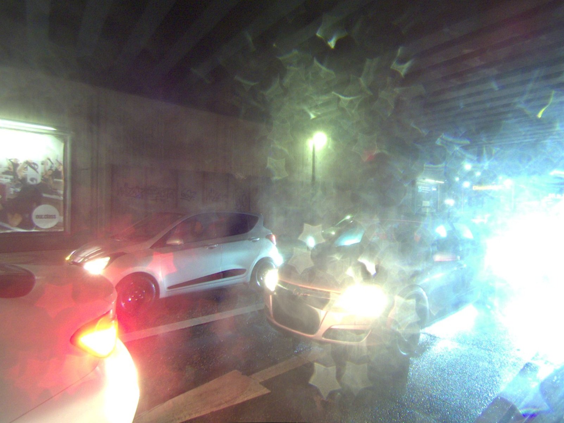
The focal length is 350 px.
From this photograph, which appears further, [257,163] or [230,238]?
[257,163]

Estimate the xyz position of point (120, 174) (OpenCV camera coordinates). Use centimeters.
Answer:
(-494, -109, 1052)

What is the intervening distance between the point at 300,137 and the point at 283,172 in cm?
189

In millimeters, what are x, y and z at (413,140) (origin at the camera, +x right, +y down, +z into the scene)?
(7602, -3936, 20411)

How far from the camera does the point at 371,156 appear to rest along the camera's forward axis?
20.2 meters

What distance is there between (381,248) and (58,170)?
28.6 ft

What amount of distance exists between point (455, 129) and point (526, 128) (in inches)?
133

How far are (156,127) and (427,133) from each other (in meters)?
13.7

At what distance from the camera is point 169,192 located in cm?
1165

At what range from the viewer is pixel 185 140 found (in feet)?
39.4

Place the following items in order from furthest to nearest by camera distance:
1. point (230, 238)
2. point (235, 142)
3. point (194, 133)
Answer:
point (235, 142), point (194, 133), point (230, 238)

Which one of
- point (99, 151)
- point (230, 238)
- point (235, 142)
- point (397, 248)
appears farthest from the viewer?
point (235, 142)

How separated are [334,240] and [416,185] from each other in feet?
67.9

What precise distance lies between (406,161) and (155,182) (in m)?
17.0

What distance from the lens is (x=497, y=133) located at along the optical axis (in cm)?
1840

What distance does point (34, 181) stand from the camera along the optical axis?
29.3 ft

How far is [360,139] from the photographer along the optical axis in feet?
66.8

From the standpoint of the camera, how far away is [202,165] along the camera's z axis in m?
12.5

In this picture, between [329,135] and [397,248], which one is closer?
[397,248]

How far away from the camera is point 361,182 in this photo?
63.9 feet

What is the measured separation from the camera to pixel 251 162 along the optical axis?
14077mm

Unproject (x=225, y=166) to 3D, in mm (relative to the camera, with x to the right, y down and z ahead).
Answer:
(-2172, -1648, 13228)

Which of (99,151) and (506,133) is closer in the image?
(99,151)
